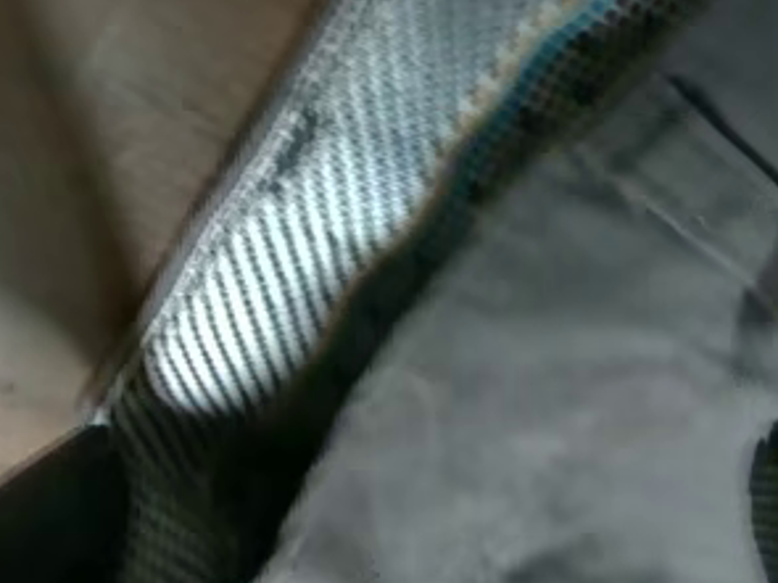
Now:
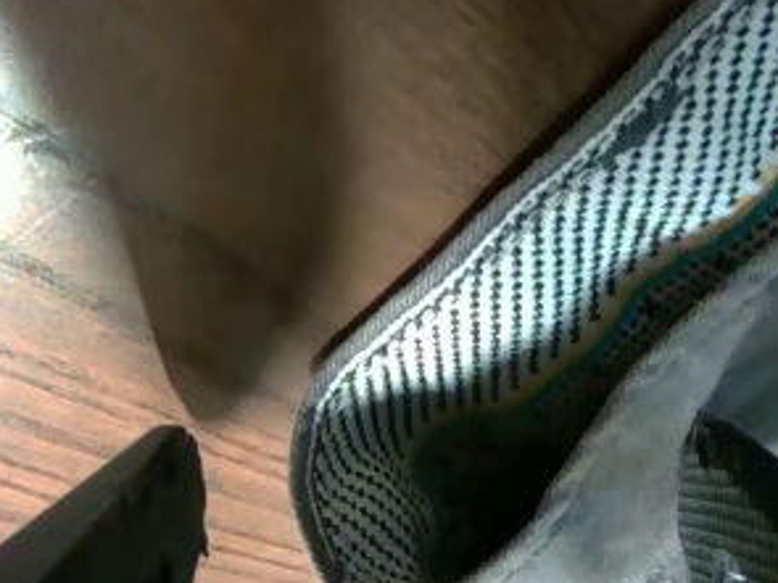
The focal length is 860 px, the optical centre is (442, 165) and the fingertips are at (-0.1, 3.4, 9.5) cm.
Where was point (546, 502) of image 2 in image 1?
[280, 540]
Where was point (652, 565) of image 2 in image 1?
[451, 579]
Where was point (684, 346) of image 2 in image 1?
[394, 366]
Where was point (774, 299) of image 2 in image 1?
[469, 309]
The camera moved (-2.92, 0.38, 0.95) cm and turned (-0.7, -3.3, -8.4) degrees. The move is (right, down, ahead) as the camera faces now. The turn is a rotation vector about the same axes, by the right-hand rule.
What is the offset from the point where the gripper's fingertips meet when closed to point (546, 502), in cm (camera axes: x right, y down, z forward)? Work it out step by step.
Match in image 1: (280, 540)
Lens distortion: small
Corrected for the turn = (280, 540) rotated by (0.7, 3.3, 8.4) degrees = (280, 500)
Parallax in x = 280 - 546 = -266 px
Pixels from centre = 280 - 442 = -162 px
Depth = (focal length · move right - pixels from centre · move ahead) / parallax = (860 · (-2.92) - (-162) · 0.95) / (-266) = (-2511.2 - (-153.9)) / (-266) = -2357.3 / (-266) = 8.9 cm
Right of the camera = (x - centre x) · depth / focal length = (546 - 442) · 8.9 / 860 = 1.1 cm
Down from the camera = (y - centre y) · depth / focal length = (502 - 165) · 8.9 / 860 = 3.5 cm
Offset = (right, down, depth) - fingertips = (1.1, 3.5, 8.9) - (-0.1, 3.4, 9.5) = (1.2, 0.1, -0.6) cm
Would the fingertips close on that exact spot? yes
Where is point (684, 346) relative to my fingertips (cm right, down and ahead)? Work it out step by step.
Match in image 1: (394, 366)
Lens distortion: small
Corrected for the turn = (394, 366) rotated by (0.7, 3.3, 8.4) degrees = (416, 349)
Parallax in x = 416 - 684 = -268 px
Pixels from centre = 416 - 442 = -26 px
Depth = (focal length · move right - pixels from centre · move ahead) / parallax = (860 · (-2.92) - (-26) · 0.95) / (-268) = (-2511.2 - (-24.7)) / (-268) = -2486.5 / (-268) = 9.3 cm
Right of the camera = (x - centre x) · depth / focal length = (684 - 442) · 9.3 / 860 = 2.6 cm
Down from the camera = (y - centre y) · depth / focal length = (346 - 165) · 9.3 / 860 = 2.0 cm
Offset = (right, down, depth) - fingertips = (2.6, 2.0, 9.3) - (-0.1, 3.4, 9.5) = (2.7, -1.4, -0.2) cm
Would the fingertips close on that exact spot? maybe
